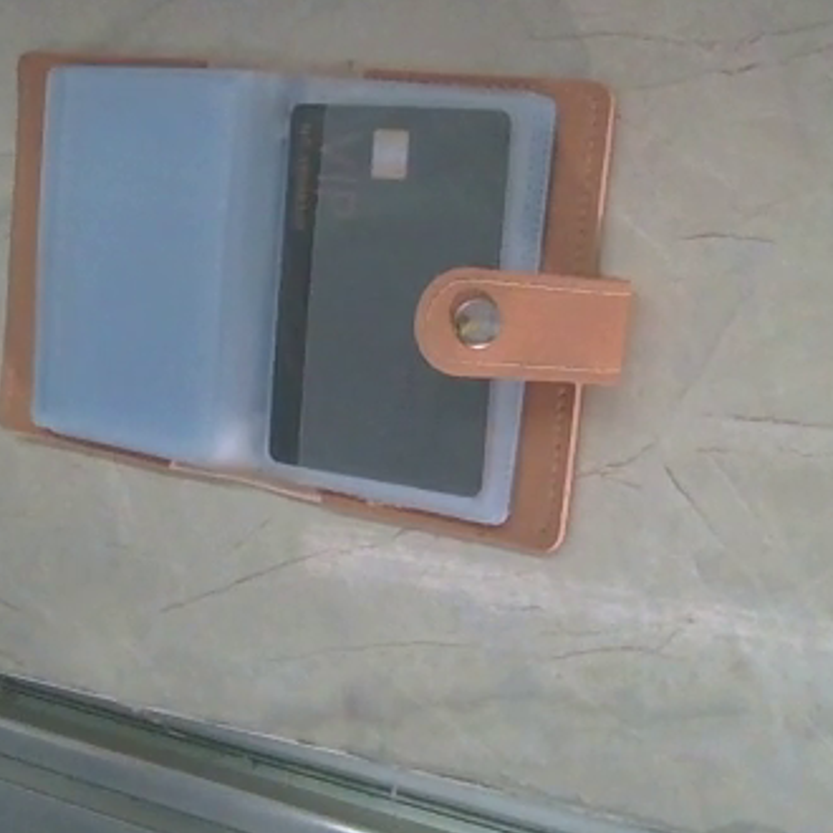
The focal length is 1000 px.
Question: In the horizontal range covered by the metal rail seen at x=243, y=786 and the dark grey credit card seen at x=389, y=294, is the dark grey credit card seen at x=389, y=294 at the left or right end? Answer in JSON.
Answer: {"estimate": "right"}

Question: Sliding the metal rail seen at x=243, y=786 straight sideways in the image until it meets the dark grey credit card seen at x=389, y=294, which direction would it travel: right or left? Answer in JSON.
Answer: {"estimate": "right"}

Question: If the photo is cropped starting at the upper edge, would the dark grey credit card seen at x=389, y=294 be removed before the metal rail seen at x=243, y=786? Answer in JSON.
Answer: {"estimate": "yes"}

